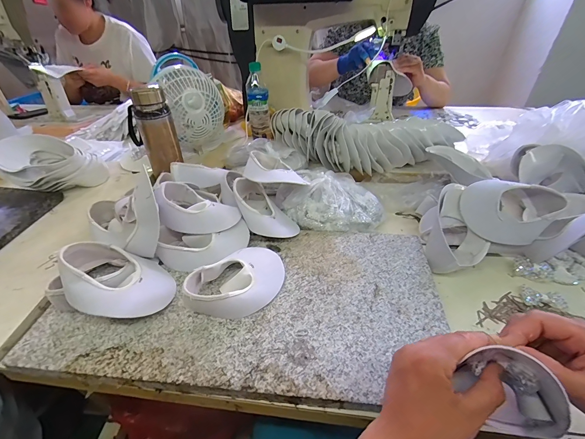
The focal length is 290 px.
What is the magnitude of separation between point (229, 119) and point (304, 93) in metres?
0.278

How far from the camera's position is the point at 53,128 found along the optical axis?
99.6 centimetres

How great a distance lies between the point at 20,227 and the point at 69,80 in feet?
2.940

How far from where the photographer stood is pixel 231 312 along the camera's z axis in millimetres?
429

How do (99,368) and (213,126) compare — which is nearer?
(99,368)

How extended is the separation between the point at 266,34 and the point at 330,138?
0.387 meters

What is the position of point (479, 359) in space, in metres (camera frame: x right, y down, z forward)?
(0.164, 0.123, 0.257)

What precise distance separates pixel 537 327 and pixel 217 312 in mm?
371

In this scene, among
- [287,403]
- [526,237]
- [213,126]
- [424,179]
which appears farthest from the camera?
[213,126]

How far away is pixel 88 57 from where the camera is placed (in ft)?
4.133

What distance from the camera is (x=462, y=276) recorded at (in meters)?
0.505

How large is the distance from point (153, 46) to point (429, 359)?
2.601 m

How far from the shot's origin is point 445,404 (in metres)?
0.225

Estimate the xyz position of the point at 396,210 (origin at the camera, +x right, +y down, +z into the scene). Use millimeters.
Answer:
(230, -19, 644)

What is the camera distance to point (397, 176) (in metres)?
0.747

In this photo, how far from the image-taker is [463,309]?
0.458 meters

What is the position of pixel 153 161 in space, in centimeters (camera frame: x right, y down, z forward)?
(-33.5, -13.9, 70.5)

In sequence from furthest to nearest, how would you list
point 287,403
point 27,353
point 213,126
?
point 213,126 > point 27,353 > point 287,403

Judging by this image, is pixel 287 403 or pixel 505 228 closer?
pixel 287 403

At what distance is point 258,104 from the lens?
0.823 metres

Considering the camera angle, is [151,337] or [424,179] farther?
[424,179]

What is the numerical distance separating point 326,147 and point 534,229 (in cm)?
44.0

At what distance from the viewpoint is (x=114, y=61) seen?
4.126 feet
